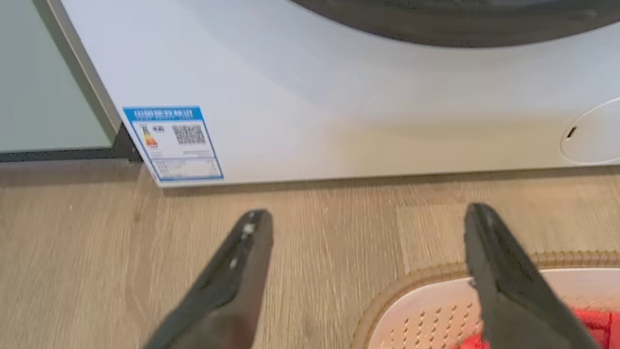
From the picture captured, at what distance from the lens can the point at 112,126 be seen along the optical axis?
0.492m

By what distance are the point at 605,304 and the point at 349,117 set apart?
0.882ft

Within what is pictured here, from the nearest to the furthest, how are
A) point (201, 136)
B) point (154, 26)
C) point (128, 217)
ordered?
1. point (154, 26)
2. point (201, 136)
3. point (128, 217)

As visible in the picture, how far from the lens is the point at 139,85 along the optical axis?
0.429 meters

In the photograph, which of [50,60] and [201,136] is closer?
[50,60]

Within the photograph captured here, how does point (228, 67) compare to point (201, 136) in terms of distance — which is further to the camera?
point (201, 136)

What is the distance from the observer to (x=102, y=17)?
0.374m

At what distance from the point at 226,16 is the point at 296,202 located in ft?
0.816

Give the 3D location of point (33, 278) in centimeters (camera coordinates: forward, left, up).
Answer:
(53.6, 28.0, -10.6)

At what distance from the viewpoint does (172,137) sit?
0.485 m

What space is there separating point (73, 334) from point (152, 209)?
14.6cm

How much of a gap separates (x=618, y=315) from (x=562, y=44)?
0.736 feet

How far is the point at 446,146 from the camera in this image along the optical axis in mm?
493

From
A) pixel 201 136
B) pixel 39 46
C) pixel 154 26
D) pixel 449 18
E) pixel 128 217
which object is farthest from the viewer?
pixel 128 217

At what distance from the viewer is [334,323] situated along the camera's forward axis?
18.54 inches

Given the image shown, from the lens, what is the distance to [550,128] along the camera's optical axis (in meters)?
0.468

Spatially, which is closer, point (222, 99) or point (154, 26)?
point (154, 26)

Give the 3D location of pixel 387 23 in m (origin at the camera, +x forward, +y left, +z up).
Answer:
(0.329, -0.054, 0.105)

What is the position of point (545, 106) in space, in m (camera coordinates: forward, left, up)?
(0.443, -0.229, 0.066)

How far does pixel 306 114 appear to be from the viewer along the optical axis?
457 mm

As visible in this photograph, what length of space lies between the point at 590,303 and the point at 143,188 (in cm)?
48.0

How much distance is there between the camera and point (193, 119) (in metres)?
0.464

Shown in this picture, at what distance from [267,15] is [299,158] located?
178mm
